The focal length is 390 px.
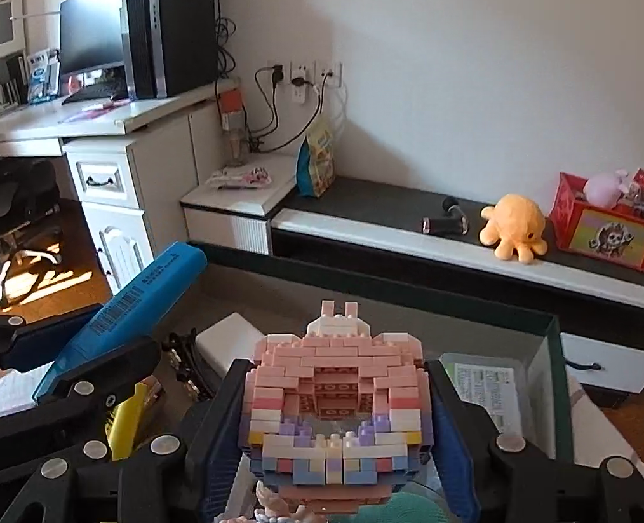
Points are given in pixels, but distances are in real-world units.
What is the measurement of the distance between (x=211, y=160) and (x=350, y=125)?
0.467 meters

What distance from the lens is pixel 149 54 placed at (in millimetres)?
940

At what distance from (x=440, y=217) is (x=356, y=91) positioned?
1.574 ft

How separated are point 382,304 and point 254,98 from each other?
1175 millimetres

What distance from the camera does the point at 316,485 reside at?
3.33 inches

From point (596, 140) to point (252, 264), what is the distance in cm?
116.4

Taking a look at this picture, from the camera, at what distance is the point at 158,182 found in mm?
1017

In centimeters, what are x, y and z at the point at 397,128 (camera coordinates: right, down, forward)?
(23.7, -42.0, 117.2)

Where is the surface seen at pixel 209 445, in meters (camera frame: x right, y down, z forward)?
(-0.025, 0.040, 0.076)

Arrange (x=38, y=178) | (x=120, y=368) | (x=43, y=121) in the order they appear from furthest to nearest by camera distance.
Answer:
1. (x=38, y=178)
2. (x=43, y=121)
3. (x=120, y=368)

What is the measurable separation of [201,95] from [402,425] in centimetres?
121.2

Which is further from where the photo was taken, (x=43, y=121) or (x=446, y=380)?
(x=43, y=121)

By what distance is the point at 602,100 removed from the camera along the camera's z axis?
0.873m

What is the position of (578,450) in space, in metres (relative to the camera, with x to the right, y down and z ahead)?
(0.170, 0.124, 0.196)

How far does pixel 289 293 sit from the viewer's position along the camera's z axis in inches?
11.38

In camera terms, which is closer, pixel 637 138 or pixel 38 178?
pixel 637 138

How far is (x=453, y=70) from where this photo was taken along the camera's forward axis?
1011 mm

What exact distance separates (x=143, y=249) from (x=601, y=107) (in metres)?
1.436

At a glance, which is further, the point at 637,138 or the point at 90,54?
the point at 90,54

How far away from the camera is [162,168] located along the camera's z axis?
1021mm

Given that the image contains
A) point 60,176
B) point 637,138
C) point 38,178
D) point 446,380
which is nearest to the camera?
point 446,380

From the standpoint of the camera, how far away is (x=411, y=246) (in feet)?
3.162

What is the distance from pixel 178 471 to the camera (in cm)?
7.0
